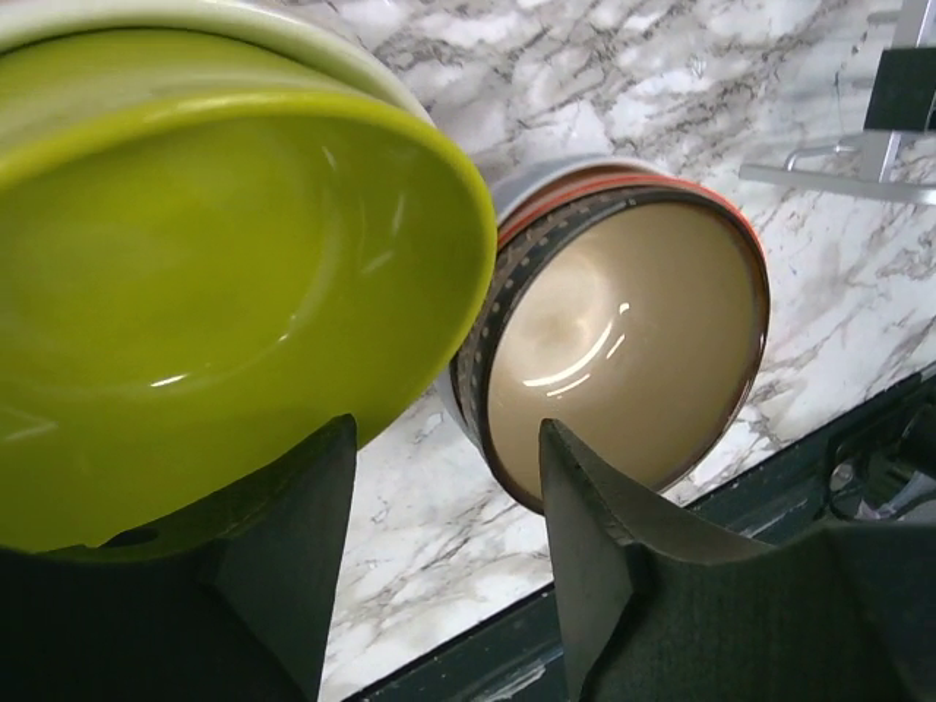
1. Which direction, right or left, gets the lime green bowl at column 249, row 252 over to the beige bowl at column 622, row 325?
right
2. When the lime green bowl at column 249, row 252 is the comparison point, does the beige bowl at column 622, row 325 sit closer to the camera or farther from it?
farther
